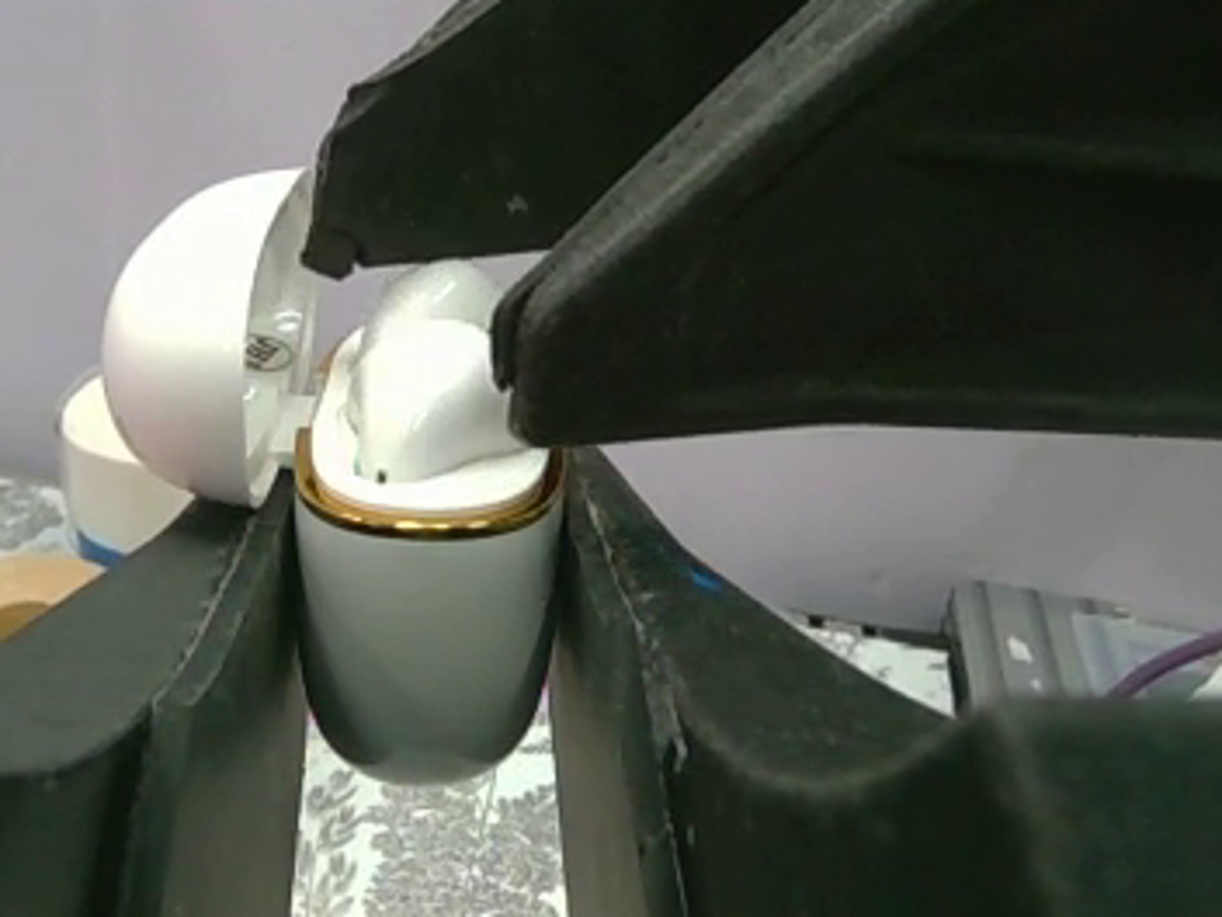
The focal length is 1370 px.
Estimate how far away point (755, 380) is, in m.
0.107
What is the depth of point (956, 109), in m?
0.108
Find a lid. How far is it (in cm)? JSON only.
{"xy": [206, 331], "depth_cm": 10.2}
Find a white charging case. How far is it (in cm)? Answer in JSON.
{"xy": [428, 567], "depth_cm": 10.4}
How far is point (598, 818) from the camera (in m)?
0.096
